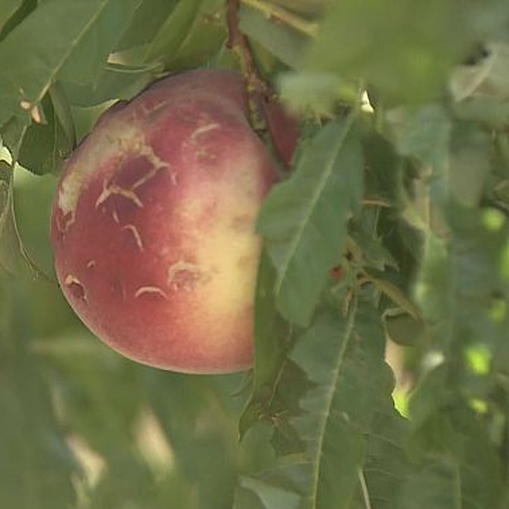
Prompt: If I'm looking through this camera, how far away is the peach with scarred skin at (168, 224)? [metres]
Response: About 0.511 m.

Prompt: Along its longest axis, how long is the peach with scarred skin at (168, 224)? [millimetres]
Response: It's about 70 mm long.

